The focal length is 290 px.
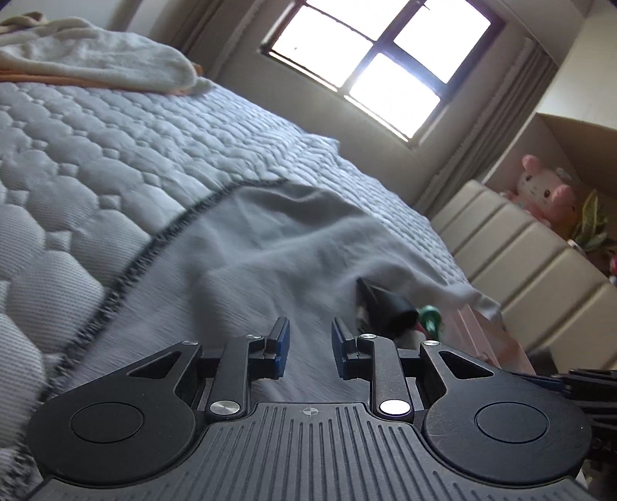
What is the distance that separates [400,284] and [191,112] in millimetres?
582

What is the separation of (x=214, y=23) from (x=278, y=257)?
2.187 metres

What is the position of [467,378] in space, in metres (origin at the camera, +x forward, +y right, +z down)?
(0.071, 0.047, 0.037)

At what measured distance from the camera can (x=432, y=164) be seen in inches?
80.34

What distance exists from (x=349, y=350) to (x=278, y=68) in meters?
2.229

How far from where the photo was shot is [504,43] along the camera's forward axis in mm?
1462

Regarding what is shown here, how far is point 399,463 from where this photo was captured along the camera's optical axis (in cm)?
4.3

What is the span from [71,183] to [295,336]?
25.5 cm

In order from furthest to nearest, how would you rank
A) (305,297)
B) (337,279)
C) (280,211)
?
(280,211)
(337,279)
(305,297)

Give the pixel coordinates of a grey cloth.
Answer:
(270, 246)

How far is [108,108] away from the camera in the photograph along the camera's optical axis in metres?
0.362

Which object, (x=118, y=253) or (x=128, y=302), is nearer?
(x=128, y=302)

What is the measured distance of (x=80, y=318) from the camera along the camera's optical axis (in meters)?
0.128

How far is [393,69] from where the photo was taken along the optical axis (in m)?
1.823

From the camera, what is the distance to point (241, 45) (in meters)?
1.707

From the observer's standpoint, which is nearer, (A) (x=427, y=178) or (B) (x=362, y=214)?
(B) (x=362, y=214)

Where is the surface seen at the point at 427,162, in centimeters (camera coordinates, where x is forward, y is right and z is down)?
(204.4, 93.0, -71.2)

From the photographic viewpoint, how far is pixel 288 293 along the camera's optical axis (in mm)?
247
